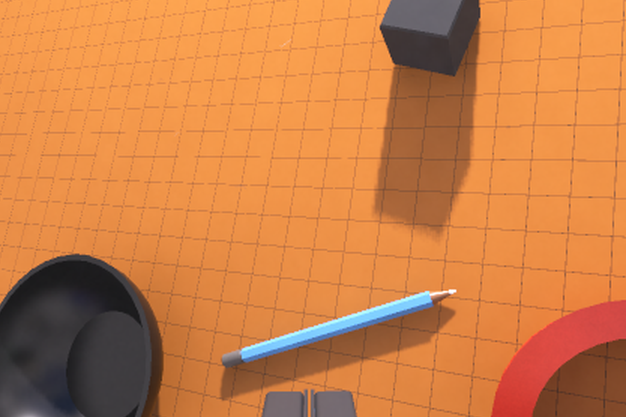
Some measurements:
> which way in the cam pic up or down so the jaws face the roll of tape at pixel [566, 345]
up
> What is the cube's position relative to the fingertips, in the tool frame?
right 5.3 cm / up 14.4 cm / forward 6.7 cm
> How far off is the pencil from the hand's fingertips?
6.8 cm
> Would you need to slide right to line up with point [415, 396]? True or false?
true
> Point [445, 155] is the target. How far do I shift sideways and vertically to align?
right 6.4 cm / up 8.7 cm
